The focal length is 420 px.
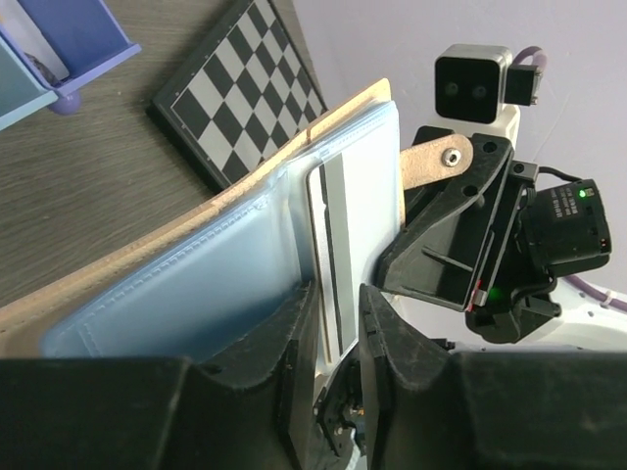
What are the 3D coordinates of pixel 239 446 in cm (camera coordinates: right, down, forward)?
(-0.9, 2.6, 5.1)

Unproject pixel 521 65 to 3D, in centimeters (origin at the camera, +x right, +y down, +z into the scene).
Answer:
(12.9, -10.6, 25.3)

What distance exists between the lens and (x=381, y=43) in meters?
0.687

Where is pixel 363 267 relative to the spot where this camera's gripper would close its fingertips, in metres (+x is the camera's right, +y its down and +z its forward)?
(0.013, -0.005, 0.023)

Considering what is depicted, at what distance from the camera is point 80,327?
0.290 ft

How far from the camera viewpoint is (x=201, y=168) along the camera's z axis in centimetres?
39.3

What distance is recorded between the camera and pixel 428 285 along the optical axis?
22.1 cm

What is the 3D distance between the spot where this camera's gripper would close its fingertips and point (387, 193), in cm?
5.0

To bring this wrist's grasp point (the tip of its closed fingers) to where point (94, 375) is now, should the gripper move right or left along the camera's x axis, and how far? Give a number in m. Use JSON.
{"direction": "left", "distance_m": 0.025}

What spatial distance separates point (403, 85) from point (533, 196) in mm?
459

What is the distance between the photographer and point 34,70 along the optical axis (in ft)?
0.678

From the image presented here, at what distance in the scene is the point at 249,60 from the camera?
0.488m

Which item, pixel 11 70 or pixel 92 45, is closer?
pixel 11 70

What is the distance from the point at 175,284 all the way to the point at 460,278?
6.67 inches

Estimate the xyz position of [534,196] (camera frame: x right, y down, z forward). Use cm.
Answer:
(16.2, -2.8, 29.9)

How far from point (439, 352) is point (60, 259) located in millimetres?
267

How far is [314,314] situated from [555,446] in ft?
0.323

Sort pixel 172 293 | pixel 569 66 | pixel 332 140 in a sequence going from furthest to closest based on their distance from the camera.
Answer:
pixel 569 66, pixel 332 140, pixel 172 293

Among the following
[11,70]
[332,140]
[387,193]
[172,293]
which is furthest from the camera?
[11,70]

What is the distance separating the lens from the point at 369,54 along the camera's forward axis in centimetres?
69.9

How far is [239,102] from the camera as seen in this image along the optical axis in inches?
17.92

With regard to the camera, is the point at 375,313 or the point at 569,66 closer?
the point at 375,313

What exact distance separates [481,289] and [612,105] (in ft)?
1.854

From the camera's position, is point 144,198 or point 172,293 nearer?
point 172,293

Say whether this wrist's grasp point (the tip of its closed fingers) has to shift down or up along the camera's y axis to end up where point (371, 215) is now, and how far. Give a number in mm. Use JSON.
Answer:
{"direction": "up", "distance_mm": 26}

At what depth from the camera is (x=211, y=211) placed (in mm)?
114

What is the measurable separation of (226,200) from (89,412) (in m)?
0.087
